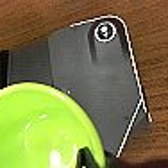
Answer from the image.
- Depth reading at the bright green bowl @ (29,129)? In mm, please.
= 164
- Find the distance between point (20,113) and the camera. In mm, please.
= 158
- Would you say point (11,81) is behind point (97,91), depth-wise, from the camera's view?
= yes
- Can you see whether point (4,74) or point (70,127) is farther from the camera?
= point (4,74)
